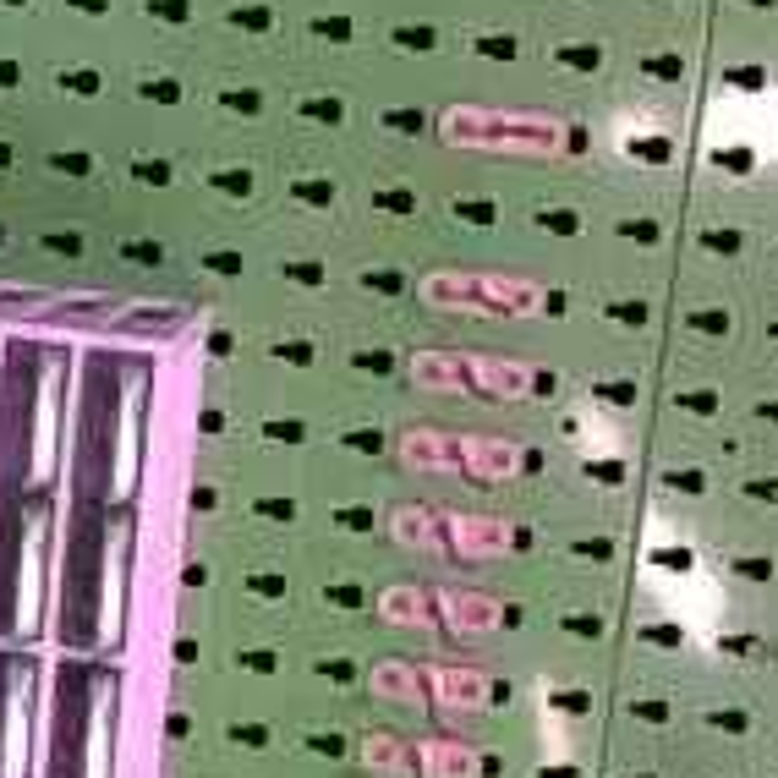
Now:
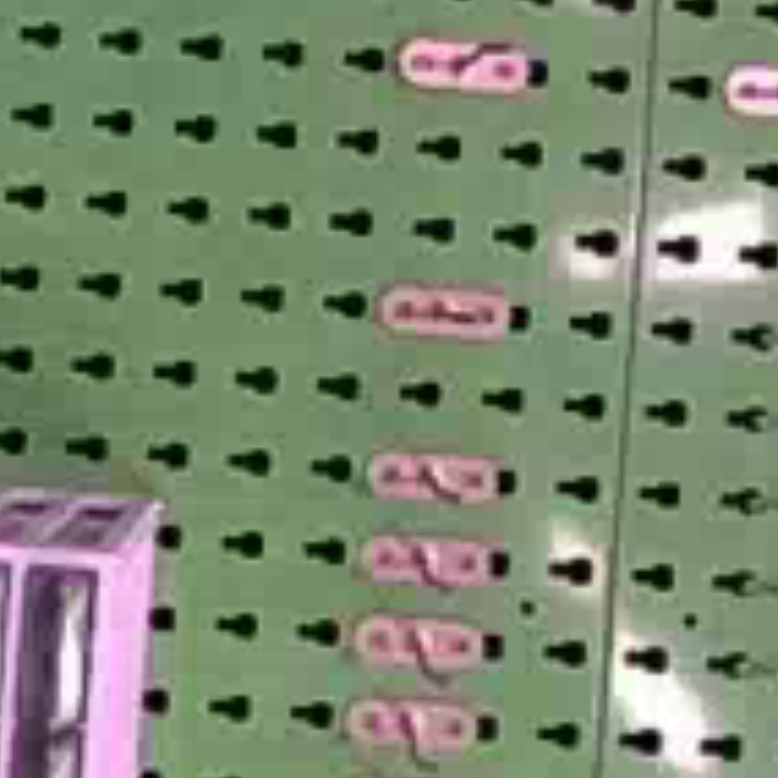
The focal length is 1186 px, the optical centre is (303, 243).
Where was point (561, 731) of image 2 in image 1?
[595, 545]
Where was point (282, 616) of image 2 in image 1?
[328, 423]
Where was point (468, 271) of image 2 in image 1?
[528, 91]
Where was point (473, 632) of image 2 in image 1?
[515, 446]
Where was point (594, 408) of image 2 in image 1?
[647, 233]
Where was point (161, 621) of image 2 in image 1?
[210, 424]
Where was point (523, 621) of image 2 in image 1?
[564, 438]
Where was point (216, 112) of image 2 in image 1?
out of view
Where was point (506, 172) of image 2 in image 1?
out of view
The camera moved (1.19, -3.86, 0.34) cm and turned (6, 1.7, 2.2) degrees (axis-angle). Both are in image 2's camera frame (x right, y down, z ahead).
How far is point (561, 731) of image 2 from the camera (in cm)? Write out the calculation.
Same point in image 1: (595, 545)
Lens distortion: small
With the camera's turn undone = (595, 545) rotated by (-6, -1.7, -2.2) degrees = (581, 667)
Disparity in y = 667 - 731 = -64 px
Pixels from centre = 667 - 243 = 424 px
Depth = (focal length · move down - pixels from centre · move ahead) / disparity = (1186 · (-3.86) - 424 · 0.34) / (-64) = (-4577.96 - 144.16) / (-64) = -4722.12 / (-64) = 73.8 cm
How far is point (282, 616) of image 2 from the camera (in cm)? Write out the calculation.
Same point in image 1: (328, 423)
Lens distortion: small
With the camera's turn undone = (328, 423) rotated by (-6, -1.7, -2.2) degrees = (302, 552)
Disparity in y = 552 - 616 = -64 px
Pixels from centre = 552 - 243 = 309 px
Depth = (focal length · move down - pixels from centre · move ahead) / disparity = (1186 · (-3.86) - 309 · 0.34) / (-64) = (-4577.96 - 105.06) / (-64) = -4683.02 / (-64) = 73.2 cm
